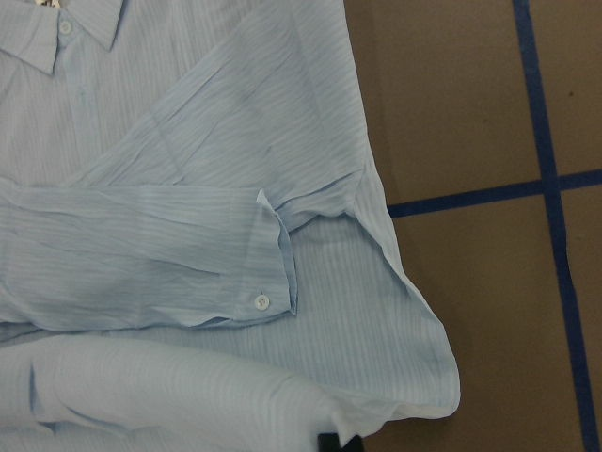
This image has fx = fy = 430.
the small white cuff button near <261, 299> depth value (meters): 0.354
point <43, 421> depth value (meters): 0.314
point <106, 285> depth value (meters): 0.397
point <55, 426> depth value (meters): 0.353
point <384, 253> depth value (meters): 0.314
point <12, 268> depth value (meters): 0.426
